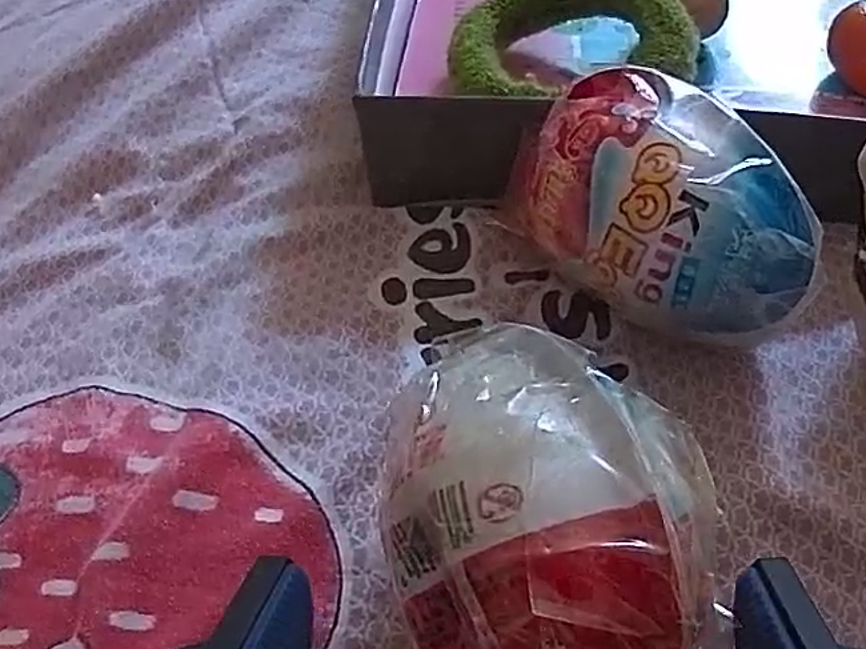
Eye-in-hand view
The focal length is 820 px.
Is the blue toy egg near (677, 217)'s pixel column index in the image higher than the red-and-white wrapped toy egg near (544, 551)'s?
yes
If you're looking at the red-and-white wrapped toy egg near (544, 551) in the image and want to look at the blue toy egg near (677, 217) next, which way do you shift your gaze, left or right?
right
